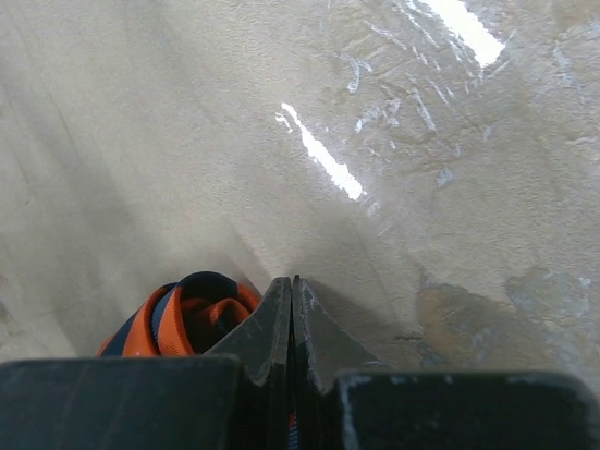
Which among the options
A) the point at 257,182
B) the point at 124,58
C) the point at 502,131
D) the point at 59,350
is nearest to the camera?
the point at 502,131

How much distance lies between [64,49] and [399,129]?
15.8cm

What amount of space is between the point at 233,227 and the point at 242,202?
0.011m

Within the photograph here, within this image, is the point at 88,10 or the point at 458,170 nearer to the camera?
the point at 458,170

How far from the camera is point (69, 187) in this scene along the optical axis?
0.672 ft

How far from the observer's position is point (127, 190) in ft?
0.610

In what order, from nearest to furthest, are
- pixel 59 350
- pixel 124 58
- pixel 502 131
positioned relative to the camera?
pixel 502 131
pixel 124 58
pixel 59 350

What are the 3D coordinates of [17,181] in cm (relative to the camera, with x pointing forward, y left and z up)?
(22.3, 14.9, 2.3)

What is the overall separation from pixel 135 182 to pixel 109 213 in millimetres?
23

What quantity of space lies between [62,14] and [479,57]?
0.581 feet

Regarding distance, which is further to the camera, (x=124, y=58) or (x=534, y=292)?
(x=124, y=58)

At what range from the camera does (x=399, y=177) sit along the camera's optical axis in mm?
131

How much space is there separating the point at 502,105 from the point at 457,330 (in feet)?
0.216

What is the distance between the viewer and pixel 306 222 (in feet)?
0.485

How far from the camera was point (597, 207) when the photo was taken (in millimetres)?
108

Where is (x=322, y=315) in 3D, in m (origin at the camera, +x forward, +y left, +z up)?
(0.108, -0.006, -0.023)

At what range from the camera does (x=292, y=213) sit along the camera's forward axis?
150 millimetres

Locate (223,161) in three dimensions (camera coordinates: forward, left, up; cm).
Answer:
(16.0, 2.8, 2.3)

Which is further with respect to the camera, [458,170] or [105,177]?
[105,177]

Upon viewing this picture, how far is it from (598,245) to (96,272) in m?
0.200

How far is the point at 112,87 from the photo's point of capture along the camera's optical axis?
0.181m

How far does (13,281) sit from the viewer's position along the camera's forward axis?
24.1 centimetres

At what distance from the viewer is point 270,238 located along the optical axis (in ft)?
0.510
